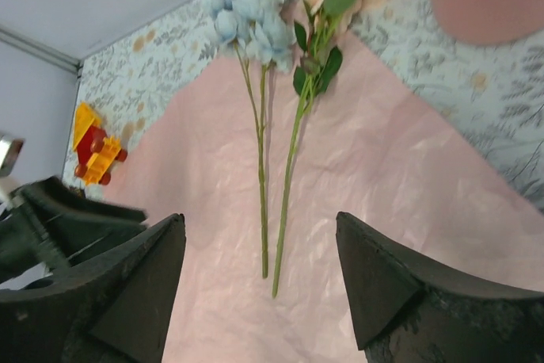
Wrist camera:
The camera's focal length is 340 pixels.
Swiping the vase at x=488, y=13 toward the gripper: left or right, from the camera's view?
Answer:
left
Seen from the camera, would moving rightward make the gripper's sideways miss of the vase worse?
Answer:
no
